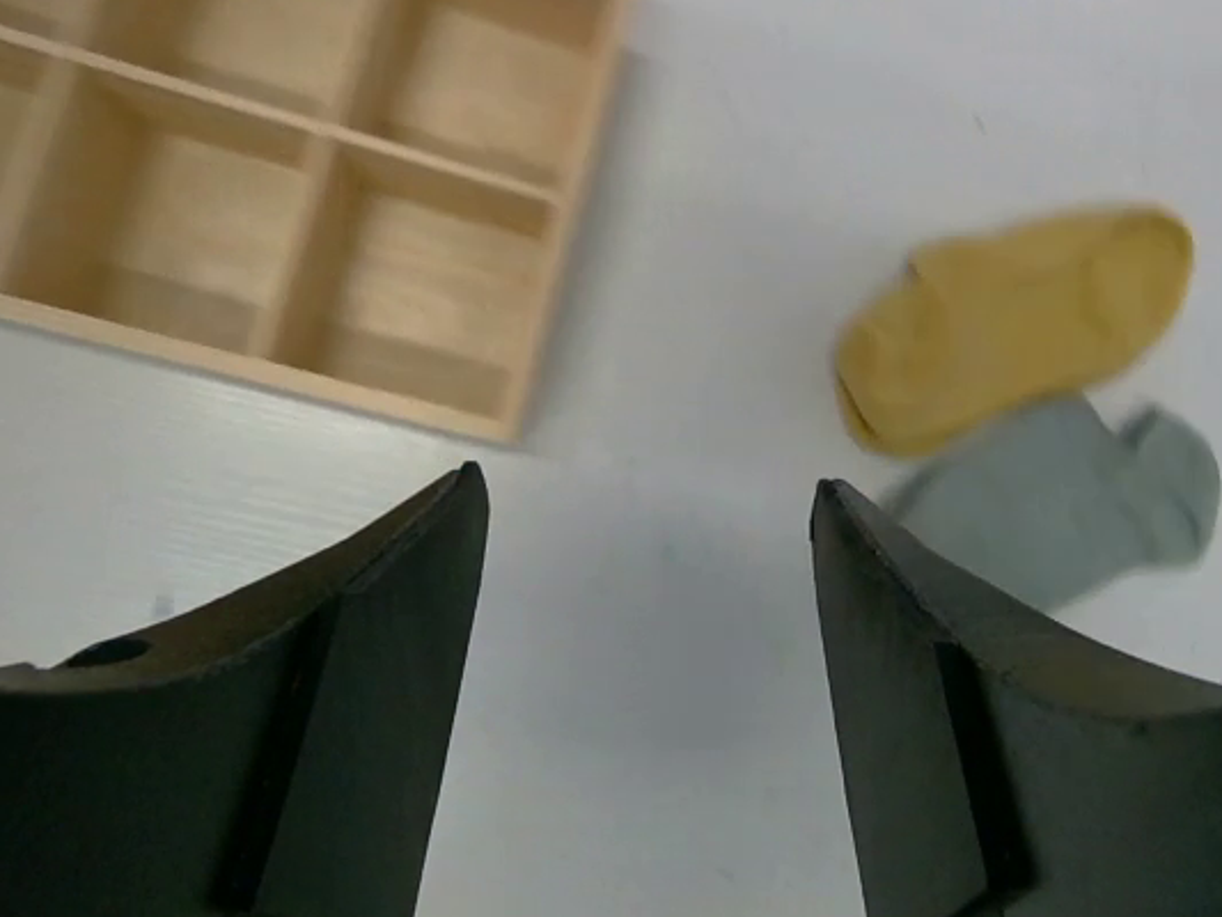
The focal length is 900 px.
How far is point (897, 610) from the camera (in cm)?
9.2
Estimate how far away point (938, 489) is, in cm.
34.6
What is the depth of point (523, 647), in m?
0.325
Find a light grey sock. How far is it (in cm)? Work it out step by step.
Pixel: (1046, 503)
Endpoints: (1026, 409), (1086, 590)
Apparent size = sqrt((1086 - 1026)^2 + (590 - 409)^2) = 191 px
True size ≈ 7.8 cm
Depth = focal length * true size / apparent size = 900 * 7.8 / 191 = 36.8 cm
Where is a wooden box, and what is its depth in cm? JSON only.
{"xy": [191, 108], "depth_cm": 28.5}
